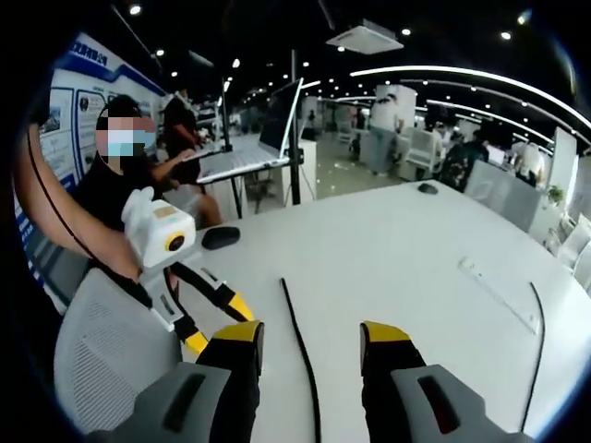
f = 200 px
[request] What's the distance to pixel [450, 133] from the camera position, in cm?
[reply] 235.0 cm, roughly.
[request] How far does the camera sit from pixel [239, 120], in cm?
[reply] Pixel [239, 120] sits about 382.4 cm away.
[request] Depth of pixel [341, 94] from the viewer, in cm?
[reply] It's roughly 419.7 cm from the lens.
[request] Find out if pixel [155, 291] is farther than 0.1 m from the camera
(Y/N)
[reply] Y
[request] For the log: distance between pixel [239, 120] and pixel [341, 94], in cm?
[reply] About 269.9 cm apart.
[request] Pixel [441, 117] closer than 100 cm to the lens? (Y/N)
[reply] N
